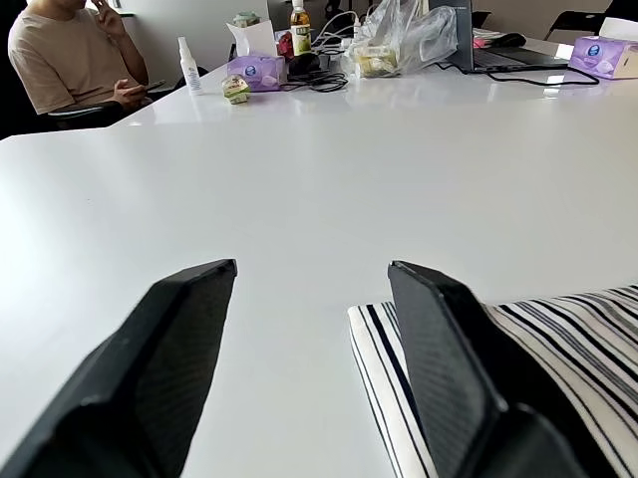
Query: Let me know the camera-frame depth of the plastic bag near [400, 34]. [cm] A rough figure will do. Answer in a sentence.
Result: From where the picture was taken, the plastic bag near [400, 34] is about 68 cm away.
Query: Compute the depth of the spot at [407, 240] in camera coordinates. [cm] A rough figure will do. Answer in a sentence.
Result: The depth of the spot at [407, 240] is 23 cm.
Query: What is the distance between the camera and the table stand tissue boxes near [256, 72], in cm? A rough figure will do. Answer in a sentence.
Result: The table stand tissue boxes near [256, 72] is at a depth of 66 cm.
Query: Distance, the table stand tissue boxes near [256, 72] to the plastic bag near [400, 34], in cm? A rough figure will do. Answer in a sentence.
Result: A string stretched from the table stand tissue boxes near [256, 72] to the plastic bag near [400, 34] would measure 33 cm.
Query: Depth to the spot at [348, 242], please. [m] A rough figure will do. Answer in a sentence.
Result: The spot at [348, 242] appears at a camera distance of 0.24 m.
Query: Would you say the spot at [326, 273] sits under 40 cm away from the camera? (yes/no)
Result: yes
